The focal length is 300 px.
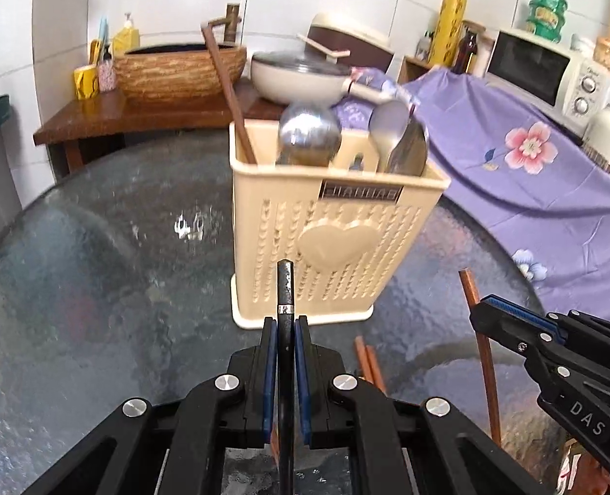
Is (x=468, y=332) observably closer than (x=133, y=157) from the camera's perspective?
Yes

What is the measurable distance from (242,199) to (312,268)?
0.08 metres

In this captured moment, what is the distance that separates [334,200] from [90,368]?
0.23 metres

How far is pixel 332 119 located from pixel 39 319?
32.1cm

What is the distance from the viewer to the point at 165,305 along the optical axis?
9.96 inches

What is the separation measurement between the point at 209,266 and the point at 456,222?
39.5 cm

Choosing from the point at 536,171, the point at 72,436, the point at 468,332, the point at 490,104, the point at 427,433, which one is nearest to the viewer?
the point at 427,433

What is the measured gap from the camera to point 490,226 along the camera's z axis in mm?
646

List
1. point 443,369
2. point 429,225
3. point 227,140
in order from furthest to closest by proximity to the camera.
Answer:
point 227,140
point 429,225
point 443,369

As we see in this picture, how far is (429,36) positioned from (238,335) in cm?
136.3

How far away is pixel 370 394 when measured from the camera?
0.242ft

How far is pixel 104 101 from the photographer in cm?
66.6

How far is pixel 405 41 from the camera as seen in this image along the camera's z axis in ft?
3.37

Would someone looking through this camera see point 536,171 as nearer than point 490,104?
Yes

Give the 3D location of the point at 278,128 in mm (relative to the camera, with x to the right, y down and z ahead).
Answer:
(-18, -85, 202)

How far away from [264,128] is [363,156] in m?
0.08

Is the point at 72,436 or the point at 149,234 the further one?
the point at 149,234

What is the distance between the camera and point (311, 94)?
695mm

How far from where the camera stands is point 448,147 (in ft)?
2.37

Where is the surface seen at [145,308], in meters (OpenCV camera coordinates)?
(-0.146, 0.056, 0.245)

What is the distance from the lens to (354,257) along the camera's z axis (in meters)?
0.21

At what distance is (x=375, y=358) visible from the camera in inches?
9.70

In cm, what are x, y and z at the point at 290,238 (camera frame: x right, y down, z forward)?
(-0.9, -0.5, 18.9)
